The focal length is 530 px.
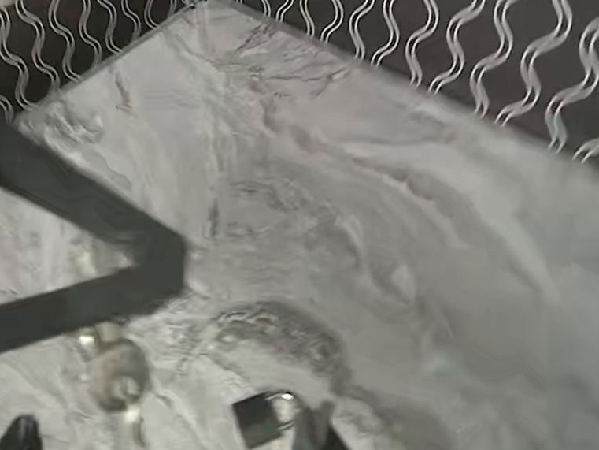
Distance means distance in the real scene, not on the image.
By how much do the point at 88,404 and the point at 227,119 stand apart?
1.118ft

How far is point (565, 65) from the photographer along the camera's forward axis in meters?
0.60

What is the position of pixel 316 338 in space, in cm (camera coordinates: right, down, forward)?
(0.6, 8.7, 48.7)

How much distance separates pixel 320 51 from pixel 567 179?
1.013ft

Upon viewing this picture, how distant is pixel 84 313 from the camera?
12.3 cm

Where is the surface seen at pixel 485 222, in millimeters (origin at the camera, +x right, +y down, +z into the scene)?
(167, -8, 571)

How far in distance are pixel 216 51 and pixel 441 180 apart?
33.2 cm

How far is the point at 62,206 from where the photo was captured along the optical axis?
0.405 feet

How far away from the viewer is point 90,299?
0.407ft

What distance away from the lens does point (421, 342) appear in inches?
19.45

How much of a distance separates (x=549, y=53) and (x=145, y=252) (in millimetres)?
579

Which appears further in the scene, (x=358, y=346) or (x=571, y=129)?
(x=571, y=129)

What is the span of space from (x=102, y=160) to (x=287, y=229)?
23.0 centimetres

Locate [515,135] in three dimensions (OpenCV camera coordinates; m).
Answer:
(0.223, -0.097, 0.645)

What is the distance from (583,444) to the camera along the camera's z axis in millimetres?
463

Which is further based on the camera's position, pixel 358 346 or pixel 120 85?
pixel 120 85

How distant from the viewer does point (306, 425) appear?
0.11m

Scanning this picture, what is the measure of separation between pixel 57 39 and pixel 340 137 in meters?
0.41

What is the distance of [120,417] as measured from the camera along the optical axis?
0.43 metres

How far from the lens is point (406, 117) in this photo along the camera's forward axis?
652mm
